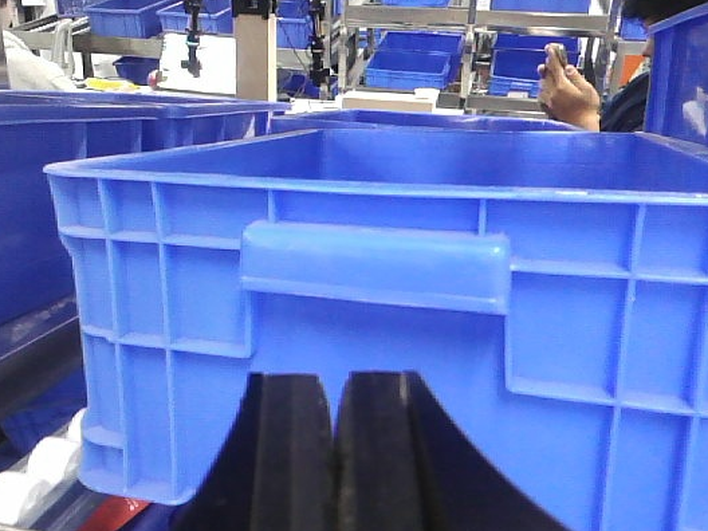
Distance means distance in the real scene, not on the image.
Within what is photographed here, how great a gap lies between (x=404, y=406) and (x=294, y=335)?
0.607 ft

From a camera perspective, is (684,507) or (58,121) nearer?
(684,507)

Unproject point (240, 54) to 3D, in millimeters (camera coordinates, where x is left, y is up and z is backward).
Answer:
(226, 423, -1307)

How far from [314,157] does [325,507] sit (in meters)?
0.575

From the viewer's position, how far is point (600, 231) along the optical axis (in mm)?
244

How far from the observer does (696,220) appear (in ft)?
0.776

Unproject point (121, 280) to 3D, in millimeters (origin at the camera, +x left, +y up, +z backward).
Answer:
(102, -7, -287)

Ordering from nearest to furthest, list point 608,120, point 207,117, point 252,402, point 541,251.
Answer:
1. point 252,402
2. point 541,251
3. point 207,117
4. point 608,120

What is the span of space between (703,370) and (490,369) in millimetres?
74

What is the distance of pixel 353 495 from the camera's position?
0.083 metres

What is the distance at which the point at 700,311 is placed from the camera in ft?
0.806

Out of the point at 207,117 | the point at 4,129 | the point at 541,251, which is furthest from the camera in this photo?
the point at 207,117

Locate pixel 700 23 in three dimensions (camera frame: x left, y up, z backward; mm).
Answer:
(-384, 270, -749)

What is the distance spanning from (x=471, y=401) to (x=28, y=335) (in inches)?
13.33

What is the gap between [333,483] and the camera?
86 mm

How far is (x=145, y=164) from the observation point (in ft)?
1.078

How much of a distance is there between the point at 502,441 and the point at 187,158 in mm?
226

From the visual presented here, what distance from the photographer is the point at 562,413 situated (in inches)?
10.53

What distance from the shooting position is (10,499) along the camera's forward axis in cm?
32.3

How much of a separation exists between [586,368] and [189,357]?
16.6 centimetres

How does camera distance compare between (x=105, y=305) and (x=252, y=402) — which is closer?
(x=252, y=402)

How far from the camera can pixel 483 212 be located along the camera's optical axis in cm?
24.5

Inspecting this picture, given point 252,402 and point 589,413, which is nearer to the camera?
point 252,402
